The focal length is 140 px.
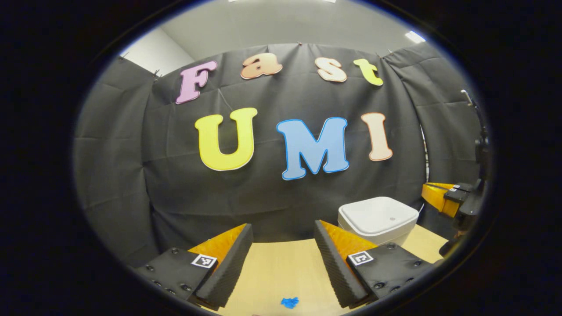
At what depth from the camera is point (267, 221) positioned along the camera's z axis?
701 millimetres

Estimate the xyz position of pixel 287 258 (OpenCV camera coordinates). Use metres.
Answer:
(0.036, 0.506, 0.491)

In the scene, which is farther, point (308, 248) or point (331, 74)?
point (331, 74)

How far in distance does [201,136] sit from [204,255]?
2.439 feet

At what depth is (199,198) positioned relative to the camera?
676 millimetres

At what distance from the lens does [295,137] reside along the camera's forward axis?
0.693 metres

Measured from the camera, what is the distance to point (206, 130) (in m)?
0.676

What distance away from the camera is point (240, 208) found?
690mm

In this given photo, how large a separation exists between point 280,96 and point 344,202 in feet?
2.533

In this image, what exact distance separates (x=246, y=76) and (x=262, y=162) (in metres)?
0.607

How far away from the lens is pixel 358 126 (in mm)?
718

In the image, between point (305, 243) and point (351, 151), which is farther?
point (351, 151)

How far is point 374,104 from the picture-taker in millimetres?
701

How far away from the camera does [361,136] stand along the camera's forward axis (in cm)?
72.0

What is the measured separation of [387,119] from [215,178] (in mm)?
1142

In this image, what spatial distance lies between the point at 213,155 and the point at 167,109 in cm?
54.3

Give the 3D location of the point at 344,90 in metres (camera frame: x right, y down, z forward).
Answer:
(0.403, -0.500, 0.704)

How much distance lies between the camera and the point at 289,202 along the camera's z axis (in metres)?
0.705

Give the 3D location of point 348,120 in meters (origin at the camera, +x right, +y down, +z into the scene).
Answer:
(0.401, -0.266, 0.714)

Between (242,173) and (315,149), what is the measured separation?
15.55 inches
